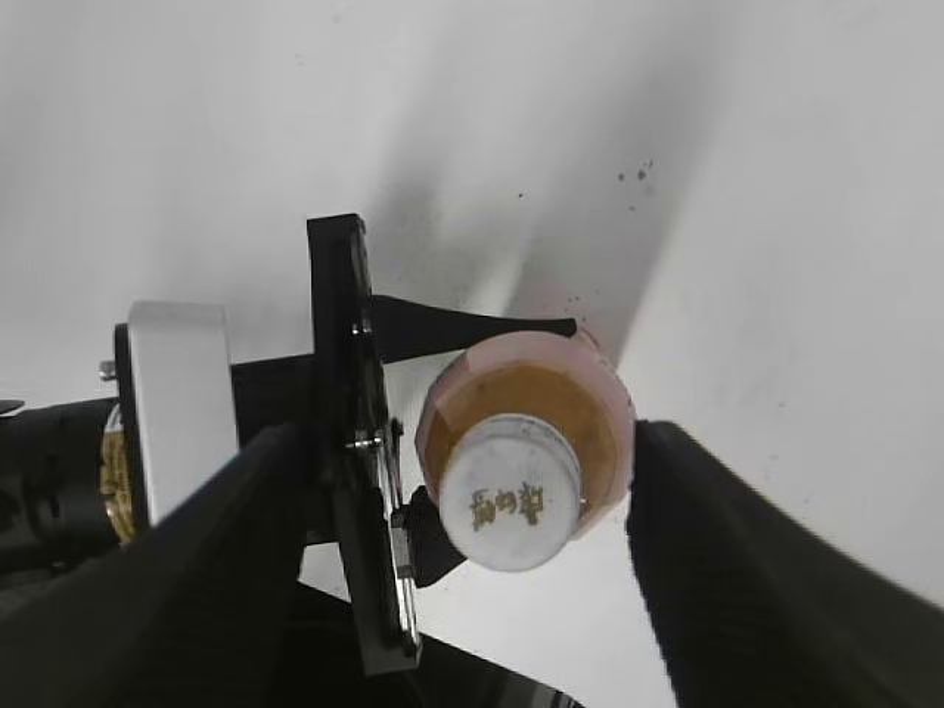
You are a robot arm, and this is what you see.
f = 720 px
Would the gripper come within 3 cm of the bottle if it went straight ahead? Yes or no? Yes.
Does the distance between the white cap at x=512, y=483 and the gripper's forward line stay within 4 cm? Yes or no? Yes.
